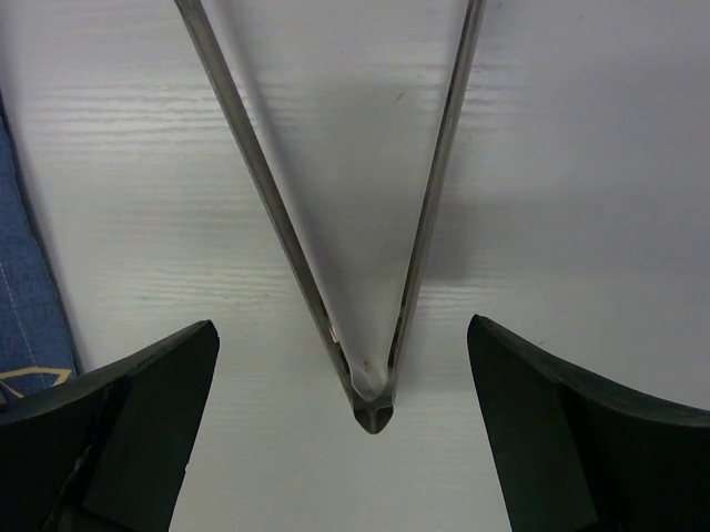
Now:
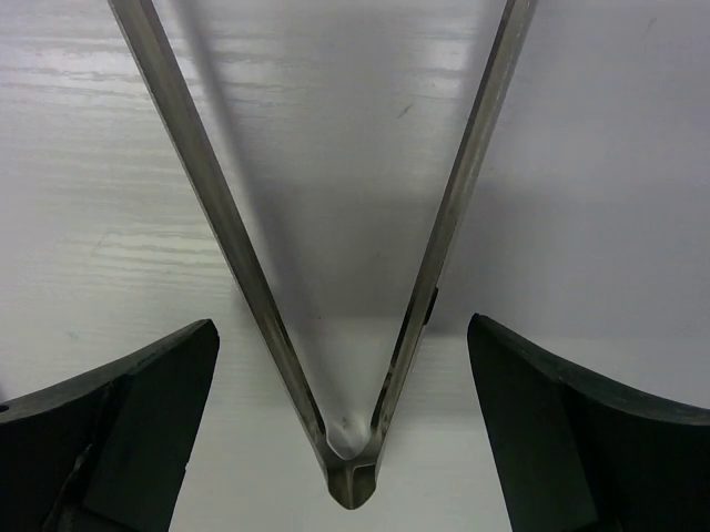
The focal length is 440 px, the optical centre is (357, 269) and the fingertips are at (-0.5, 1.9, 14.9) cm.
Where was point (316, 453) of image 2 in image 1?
[346, 393]
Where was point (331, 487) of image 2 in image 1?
[357, 419]
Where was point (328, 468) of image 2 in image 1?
[355, 406]
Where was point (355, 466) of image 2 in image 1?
[377, 407]
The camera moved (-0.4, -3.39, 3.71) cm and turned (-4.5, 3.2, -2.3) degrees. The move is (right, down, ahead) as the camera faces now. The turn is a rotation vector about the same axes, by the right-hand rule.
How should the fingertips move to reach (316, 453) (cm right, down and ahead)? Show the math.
In image 1: (346, 393)
Lens distortion: small
Corrected for the turn = (346, 393) rotated by (4.5, -3.2, 2.3) degrees = (318, 356)
Disparity in y = 356 - 453 = -97 px
Pixels from centre = 356 - 269 = 87 px
Depth = (focal length * move down - pixels from centre * move ahead) / disparity = (440 * (-3.39) - 87 * 3.71) / (-97) = (-1491.6 - 322.77) / (-97) = -1814.37 / (-97) = 18.7 cm
Right of the camera = (x - centre x) * depth / focal length = (316 - 357) * 18.7 / 440 = -1.7 cm
Down from the camera = (y - centre y) * depth / focal length = (453 - 269) * 18.7 / 440 = 7.8 cm
Offset = (right, down, depth) - fingertips = (-1.7, 7.8, 18.7) - (-0.5, 1.9, 14.9) = (-1.2, 5.9, 3.8) cm
Is that point where the fingertips would close? no
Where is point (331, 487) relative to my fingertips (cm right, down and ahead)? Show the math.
In image 1: (357, 419)
Lens distortion: small
Corrected for the turn = (357, 419) rotated by (4.5, -3.2, 2.3) degrees = (327, 381)
Disparity in y = 381 - 487 = -106 px
Pixels from centre = 381 - 269 = 112 px
Depth = (focal length * move down - pixels from centre * move ahead) / disparity = (440 * (-3.39) - 112 * 3.71) / (-106) = (-1491.6 - 415.52) / (-106) = -1907.12 / (-106) = 18.0 cm
Right of the camera = (x - centre x) * depth / focal length = (331 - 357) * 18.0 / 440 = -1.1 cm
Down from the camera = (y - centre y) * depth / focal length = (487 - 269) * 18.0 / 440 = 8.9 cm
Offset = (right, down, depth) - fingertips = (-1.1, 8.9, 18.0) - (-0.5, 1.9, 14.9) = (-0.6, 7.0, 3.1) cm
Is that point where the fingertips would close? no
